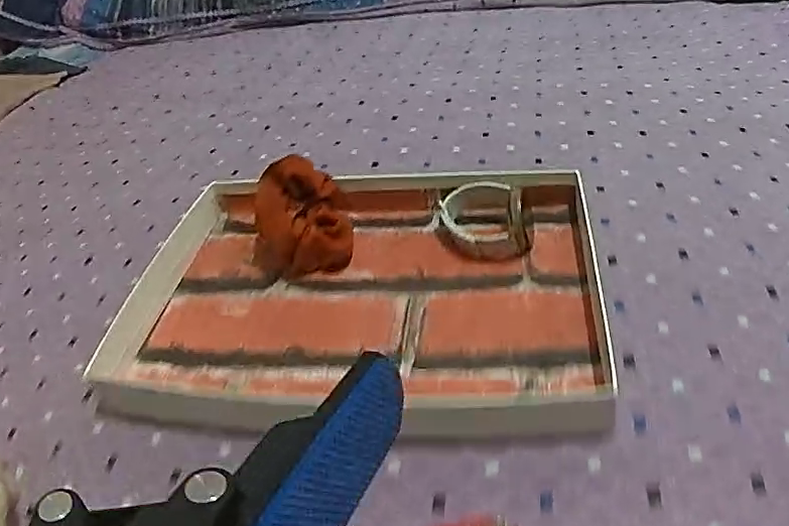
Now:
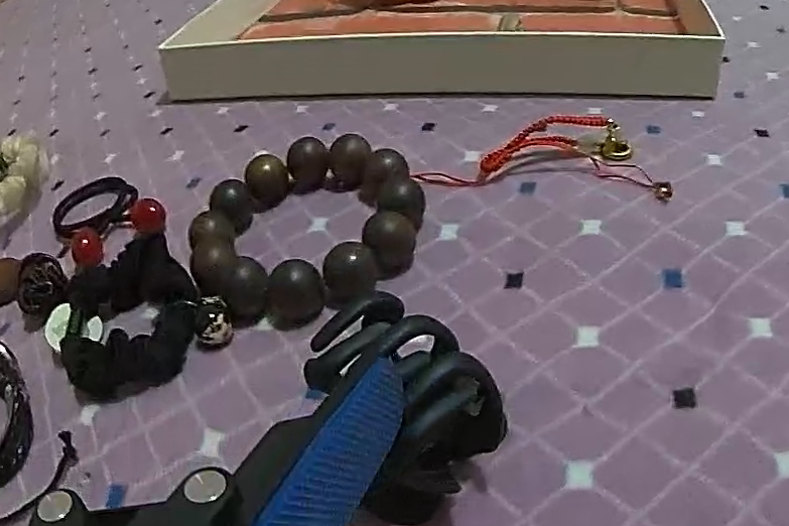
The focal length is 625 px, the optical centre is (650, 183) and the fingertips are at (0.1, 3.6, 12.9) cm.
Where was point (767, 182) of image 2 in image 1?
out of view
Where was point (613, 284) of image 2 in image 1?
out of view
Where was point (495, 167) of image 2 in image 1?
out of view
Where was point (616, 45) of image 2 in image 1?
[504, 409]
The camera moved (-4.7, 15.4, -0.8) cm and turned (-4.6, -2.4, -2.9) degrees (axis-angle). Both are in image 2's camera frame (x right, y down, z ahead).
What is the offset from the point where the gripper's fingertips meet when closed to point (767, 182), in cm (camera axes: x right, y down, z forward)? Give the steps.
Match in image 1: out of view, so can't triangulate
Depth: about 26.1 cm
Right of the camera = (x - centre x) * depth / focal length = (767 - 650) * 26.1 / 625 = 4.9 cm
Down from the camera = (y - centre y) * depth / focal length = (182 - 183) * 26.1 / 625 = 0.0 cm
Offset = (right, down, depth) - fingertips = (4.9, 0.0, 26.1) - (0.1, 3.6, 12.9) = (4.8, -3.6, 13.2) cm
Between the fingers? no
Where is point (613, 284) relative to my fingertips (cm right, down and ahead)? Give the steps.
Match in image 1: out of view, so can't triangulate
Depth: about 20.2 cm
Right of the camera = (x - centre x) * depth / focal length = (613 - 650) * 20.2 / 625 = -1.2 cm
Down from the camera = (y - centre y) * depth / focal length = (284 - 183) * 20.2 / 625 = 3.3 cm
Offset = (right, down, depth) - fingertips = (-1.2, 3.3, 20.2) - (0.1, 3.6, 12.9) = (-1.3, -0.3, 7.3) cm
Between the fingers? no
